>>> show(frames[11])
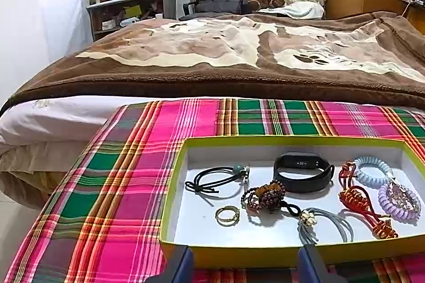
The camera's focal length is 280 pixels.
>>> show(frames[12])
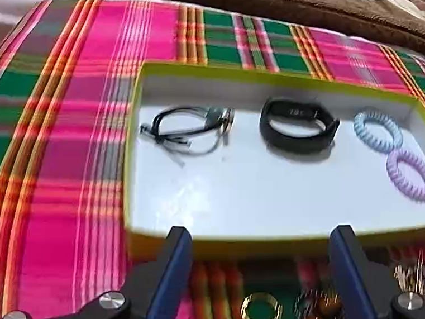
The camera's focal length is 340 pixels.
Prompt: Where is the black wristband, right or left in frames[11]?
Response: right

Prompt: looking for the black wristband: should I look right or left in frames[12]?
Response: right

